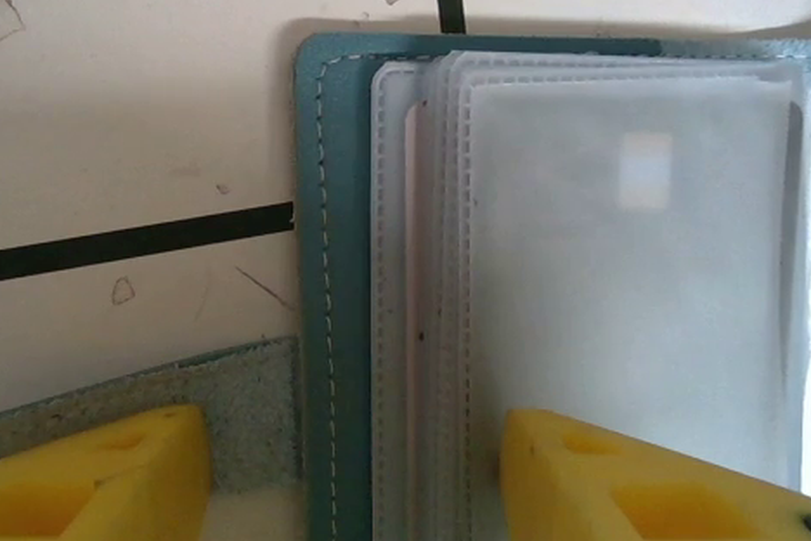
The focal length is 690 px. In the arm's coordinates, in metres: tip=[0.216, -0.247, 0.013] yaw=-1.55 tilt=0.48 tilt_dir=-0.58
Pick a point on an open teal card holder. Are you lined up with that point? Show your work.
Open teal card holder: at (331, 292)
Spot straight below the gripper: (347, 434)
Gap right in the picture: about -0.002 m
Gap up in the picture: about 0.020 m
Picture right, in the arm's axes = (cos(yaw), sin(yaw)) = (cos(-1.55), sin(-1.55)) = (0.021, -1.000)
Picture up, in the arm's axes = (-sin(yaw), cos(yaw)) = (1.000, 0.021)
Move = gap right * picture right + gap up * picture up = -0.002 * (0.021, -1.000) + 0.020 * (1.000, 0.021) = (0.020, 0.002) m
New position = tip + move = (0.216, -0.247) + (0.020, 0.002) = (0.236, -0.245) m
Distance to move = sqrt(0.020^2 + 0.002^2) = 0.02010 m
Lined up (within 0.02 m)? 0.02010 >= 0.02, so no
